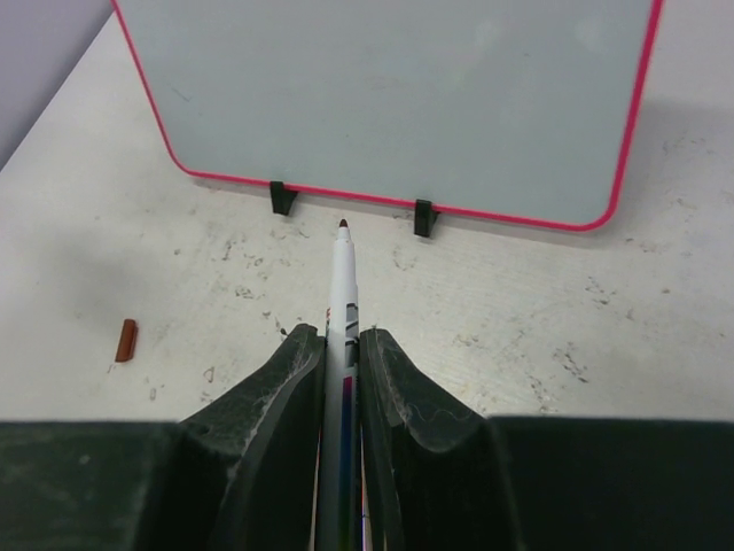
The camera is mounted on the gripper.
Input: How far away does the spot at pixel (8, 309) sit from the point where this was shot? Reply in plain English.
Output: 55.0 centimeters or so.
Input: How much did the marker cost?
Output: The photo can't tell us what the marker cost.
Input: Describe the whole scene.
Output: A black gripper holds a white marker with a dark tip over a pale, smudged surface. Ahead is a grey board with a pink edge and two black clips along its near side. A small brown piece lies off to the left.
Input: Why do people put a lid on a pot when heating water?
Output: A lid keeps heat in, so the water boils sooner.
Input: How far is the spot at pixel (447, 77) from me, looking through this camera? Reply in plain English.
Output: Roughly 33.8 centimeters.
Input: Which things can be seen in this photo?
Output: A marker, black gripper fingers, a pink-edged board, black clips, a small brown piece
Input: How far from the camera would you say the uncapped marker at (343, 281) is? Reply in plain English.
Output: 15.8 centimeters, roughly.
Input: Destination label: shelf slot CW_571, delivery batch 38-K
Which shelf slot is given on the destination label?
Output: CW_571
